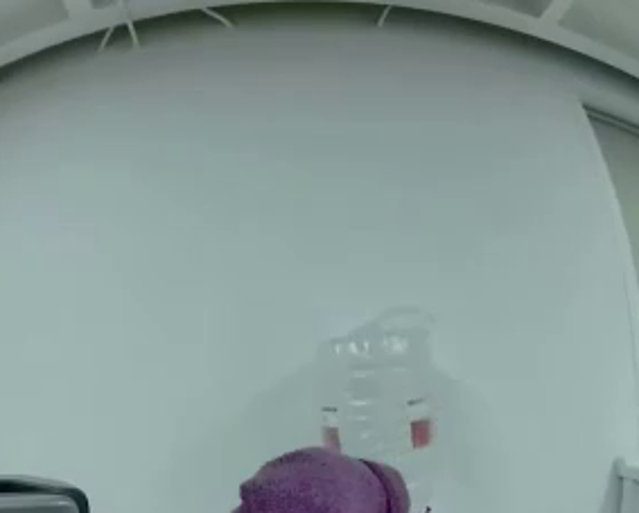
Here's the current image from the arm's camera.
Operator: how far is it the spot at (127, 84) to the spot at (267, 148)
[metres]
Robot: Close to 0.70 m.
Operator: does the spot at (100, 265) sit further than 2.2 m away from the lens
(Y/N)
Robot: N
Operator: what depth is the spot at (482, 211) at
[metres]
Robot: The spot at (482, 211) sits about 1.23 m away.
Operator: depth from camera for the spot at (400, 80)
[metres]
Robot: That's 1.43 m.
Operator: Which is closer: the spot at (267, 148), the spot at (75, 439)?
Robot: The spot at (75, 439) is closer.
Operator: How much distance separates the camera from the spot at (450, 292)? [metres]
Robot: The camera is 1.10 m from the spot at (450, 292).
